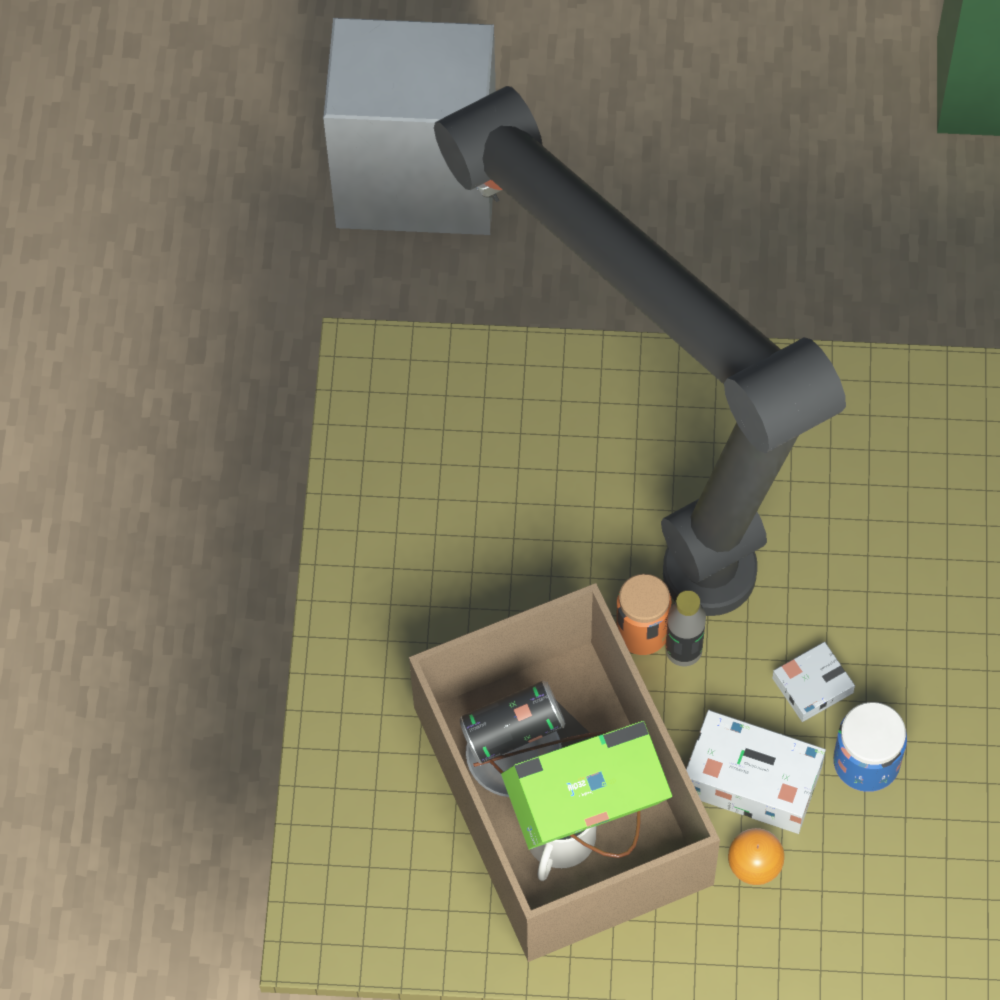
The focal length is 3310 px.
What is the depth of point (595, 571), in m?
4.450
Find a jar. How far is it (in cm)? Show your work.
Position in the image: (870, 747)
Edge pixels: (837, 738), (903, 755)
Apparent size = sqrt((903 - 837)^2 + (755 - 738)^2) = 68 px
Real size ≈ 8.6 cm
Depth = focal length * real size / apparent size = 3310 * 8.6 / 68 = 418.6 cm
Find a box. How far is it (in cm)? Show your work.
Position in the image: (586, 784)
Edge pixels: (514, 809), (657, 759)
Apparent size = sqrt((657 - 514)^2 + (809 - 759)^2) = 151 px
Real size ≈ 19.0 cm
Depth = focal length * real size / apparent size = 3310 * 19.0 / 151 = 416.5 cm
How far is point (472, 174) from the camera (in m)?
4.122
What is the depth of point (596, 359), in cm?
458.9
